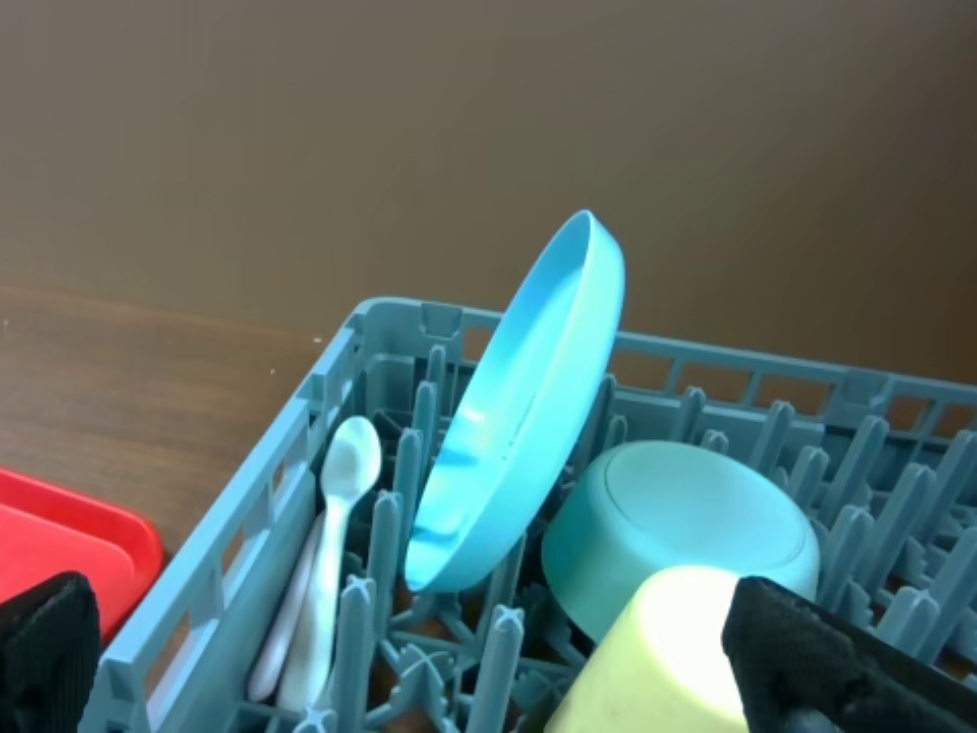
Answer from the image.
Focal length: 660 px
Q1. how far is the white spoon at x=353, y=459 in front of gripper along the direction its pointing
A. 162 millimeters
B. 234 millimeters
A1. B

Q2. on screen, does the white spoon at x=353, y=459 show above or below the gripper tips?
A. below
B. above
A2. B

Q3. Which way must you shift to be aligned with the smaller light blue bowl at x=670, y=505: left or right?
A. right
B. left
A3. A

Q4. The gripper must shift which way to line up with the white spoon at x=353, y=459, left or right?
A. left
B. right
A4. A

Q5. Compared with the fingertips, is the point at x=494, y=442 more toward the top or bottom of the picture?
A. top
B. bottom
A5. A

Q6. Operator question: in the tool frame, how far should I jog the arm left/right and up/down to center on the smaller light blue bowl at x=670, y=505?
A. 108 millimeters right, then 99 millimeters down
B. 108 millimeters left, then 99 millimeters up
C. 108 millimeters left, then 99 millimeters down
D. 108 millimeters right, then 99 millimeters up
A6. A

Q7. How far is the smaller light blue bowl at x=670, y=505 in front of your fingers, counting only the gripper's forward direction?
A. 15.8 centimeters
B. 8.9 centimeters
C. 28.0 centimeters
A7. A

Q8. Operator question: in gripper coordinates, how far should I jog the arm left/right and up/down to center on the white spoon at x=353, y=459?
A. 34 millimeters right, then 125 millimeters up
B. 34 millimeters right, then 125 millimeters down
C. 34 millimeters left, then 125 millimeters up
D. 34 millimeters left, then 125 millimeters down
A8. D

